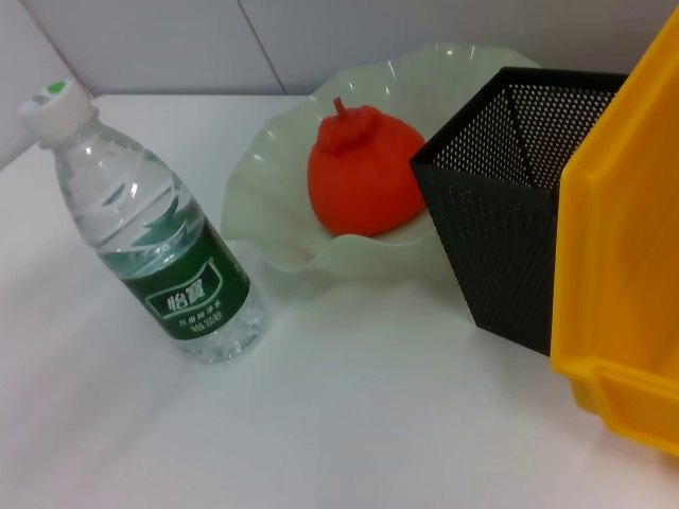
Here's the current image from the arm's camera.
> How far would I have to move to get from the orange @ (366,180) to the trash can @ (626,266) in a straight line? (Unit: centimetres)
19.4cm
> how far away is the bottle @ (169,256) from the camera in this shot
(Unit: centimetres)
34.1cm
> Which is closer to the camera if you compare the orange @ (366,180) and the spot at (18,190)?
The orange @ (366,180)
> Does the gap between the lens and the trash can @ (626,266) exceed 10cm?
Yes
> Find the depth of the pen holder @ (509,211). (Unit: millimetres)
246mm
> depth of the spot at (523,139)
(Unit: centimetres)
31.3cm
